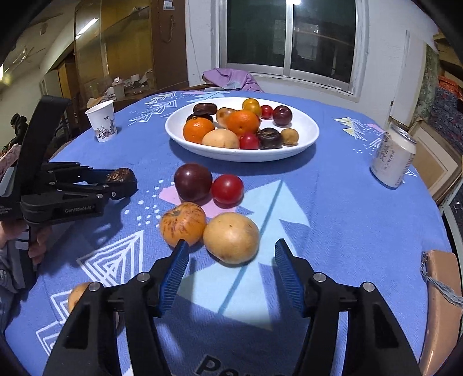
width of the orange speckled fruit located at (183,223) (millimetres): 40
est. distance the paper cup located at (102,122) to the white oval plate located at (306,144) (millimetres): 398
